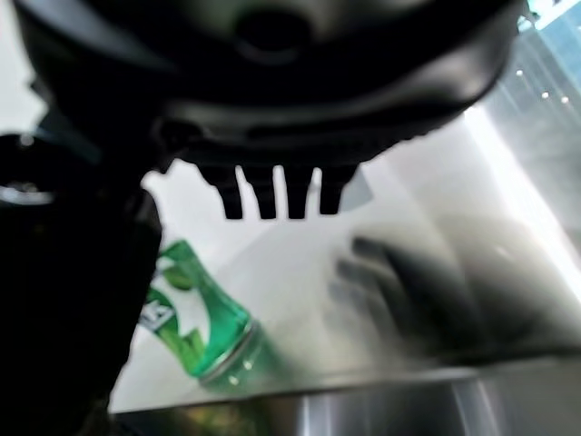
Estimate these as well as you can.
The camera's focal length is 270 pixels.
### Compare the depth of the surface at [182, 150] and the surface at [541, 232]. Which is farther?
The surface at [541, 232]

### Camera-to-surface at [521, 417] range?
2.7 inches

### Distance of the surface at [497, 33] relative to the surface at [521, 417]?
3.4 inches

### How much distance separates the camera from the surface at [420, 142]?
8.2 inches

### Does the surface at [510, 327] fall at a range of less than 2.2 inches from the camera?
No

